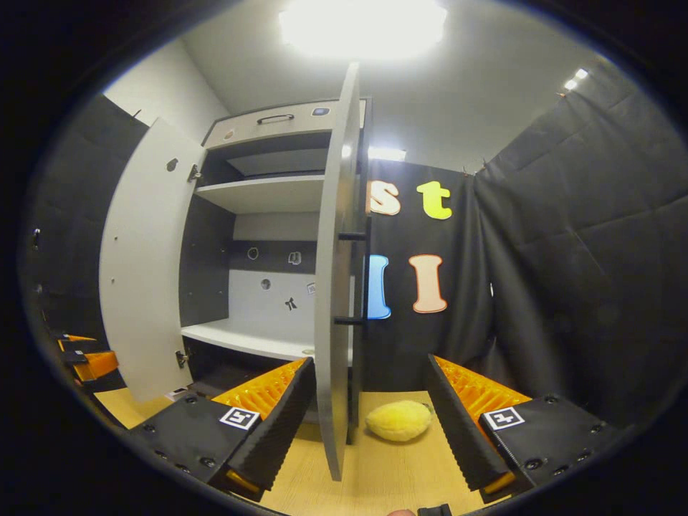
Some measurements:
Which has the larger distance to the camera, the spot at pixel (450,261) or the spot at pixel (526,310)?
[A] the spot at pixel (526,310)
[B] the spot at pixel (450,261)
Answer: B
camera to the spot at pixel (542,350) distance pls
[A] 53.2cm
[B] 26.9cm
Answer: A
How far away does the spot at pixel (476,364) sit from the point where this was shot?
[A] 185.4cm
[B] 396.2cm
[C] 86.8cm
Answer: C
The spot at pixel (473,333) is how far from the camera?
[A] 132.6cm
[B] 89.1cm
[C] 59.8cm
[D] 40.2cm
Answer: B
